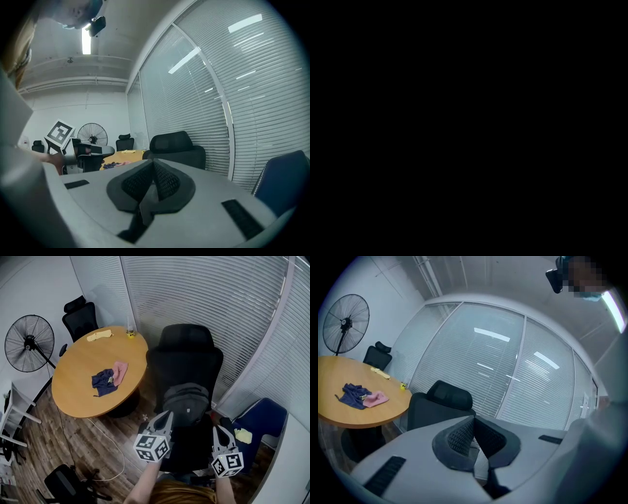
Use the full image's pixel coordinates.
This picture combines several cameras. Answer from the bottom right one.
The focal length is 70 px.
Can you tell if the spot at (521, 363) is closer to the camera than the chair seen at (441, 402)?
No.

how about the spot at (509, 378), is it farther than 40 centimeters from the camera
Yes.

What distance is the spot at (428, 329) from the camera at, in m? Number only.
0.868

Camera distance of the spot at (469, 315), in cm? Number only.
84.8

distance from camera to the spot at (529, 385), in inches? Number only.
24.6

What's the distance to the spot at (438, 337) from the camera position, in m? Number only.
0.820

